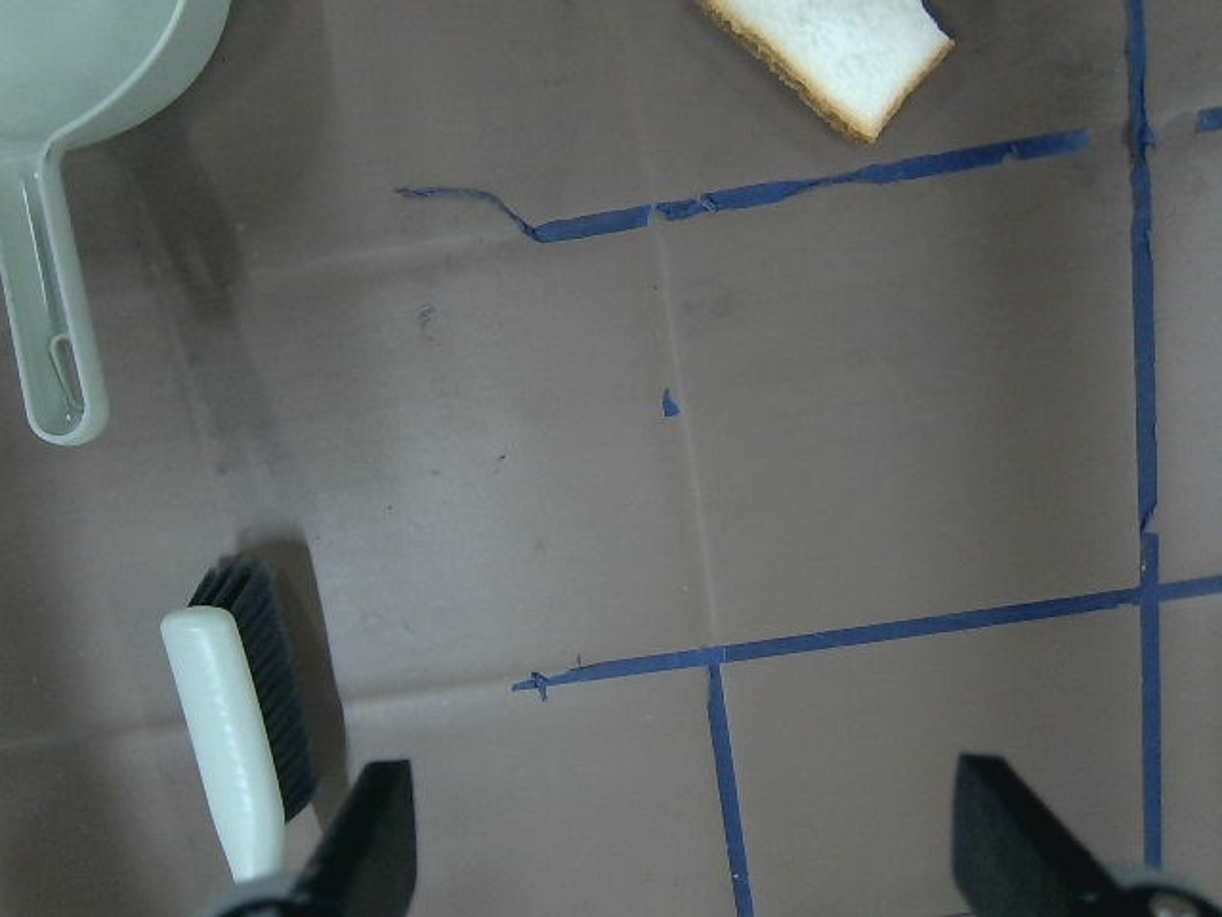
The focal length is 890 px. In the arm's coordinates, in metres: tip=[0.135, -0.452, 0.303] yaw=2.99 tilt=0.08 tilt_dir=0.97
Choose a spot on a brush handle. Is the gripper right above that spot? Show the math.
Brush handle: pixel (201, 639)
Going straight down, the gripper lands at: (658, 461)
Offset right in the picture ≈ -0.224 m
Offset up in the picture ≈ -0.075 m
Picture right, in the arm's axes = (cos(yaw), sin(yaw)) = (cos(2.99), sin(2.99)) = (-0.989, 0.151)
Picture up, in the arm's axes = (-sin(yaw), cos(yaw)) = (-0.151, -0.989)
Move = offset right × picture right + offset up × picture up = -0.224 × (-0.989, 0.151) + (-0.075) × (-0.151, -0.989) = (0.233, 0.040) m
Goal = tip + move = (0.135, -0.452) + (0.233, 0.040) = (0.368, -0.412) m
Distance to move = √(0.233² + 0.040²) = 0.236 m
Lined up (within 0.02 m)? 0.236 ≥ 0.02, so no
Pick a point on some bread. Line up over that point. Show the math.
Bread: pixel (854, 56)
Going straight down, the gripper lands at: (658, 461)
Offset right in the picture ≈ 0.091 m
Offset up in the picture ≈ 0.191 m
Picture right, in the arm's axes = (cos(yaw), sin(yaw)) = (cos(2.99), sin(2.99)) = (-0.989, 0.151)
Picture up, in the arm's axes = (-sin(yaw), cos(yaw)) = (-0.151, -0.989)
Move = offset right × picture right + offset up × picture up = 0.091 × (-0.989, 0.151) + 0.191 × (-0.151, -0.989) = (-0.119, -0.175) m
Goal = tip + move = (0.135, -0.452) + (-0.119, -0.175) = (0.016, -0.627) m
Distance to move = √((-0.119)² + (-0.175)²) = 0.212 m
Lined up already (within 0.02 m)? 0.212 ≥ 0.02, so no
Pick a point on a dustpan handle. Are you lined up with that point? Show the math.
Dustpan handle: pixel (41, 268)
Going straight down, the gripper lands at: (658, 461)
Offset right in the picture ≈ -0.268 m
Offset up in the picture ≈ 0.103 m
Picture right, in the arm's axes = (cos(yaw), sin(yaw)) = (cos(2.99), sin(2.99)) = (-0.989, 0.151)
Picture up, in the arm's axes = (-sin(yaw), cos(yaw)) = (-0.151, -0.989)
Move = offset right × picture right + offset up × picture up = -0.268 × (-0.989, 0.151) + 0.103 × (-0.151, -0.989) = (0.249, -0.142) m
Goal = tip + move = (0.135, -0.452) + (0.249, -0.142) = (0.384, -0.594) m
Distance to move = √(0.249² + (-0.142)²) = 0.287 m
Lined up (within 0.02 m)? 0.287 ≥ 0.02, so no
